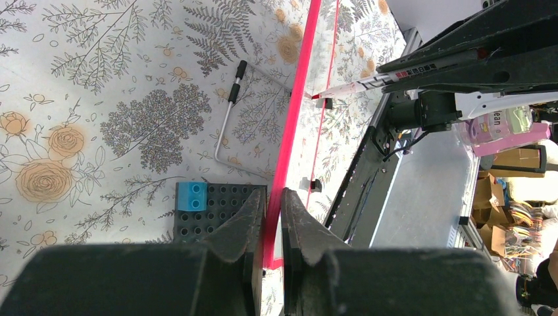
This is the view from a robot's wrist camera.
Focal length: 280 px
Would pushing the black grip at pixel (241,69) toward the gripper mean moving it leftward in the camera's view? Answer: no
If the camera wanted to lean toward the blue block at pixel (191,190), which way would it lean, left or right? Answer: left
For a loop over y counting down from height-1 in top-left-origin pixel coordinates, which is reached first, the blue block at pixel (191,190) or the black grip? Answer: the blue block
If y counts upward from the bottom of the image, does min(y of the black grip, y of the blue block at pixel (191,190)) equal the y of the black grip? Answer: no
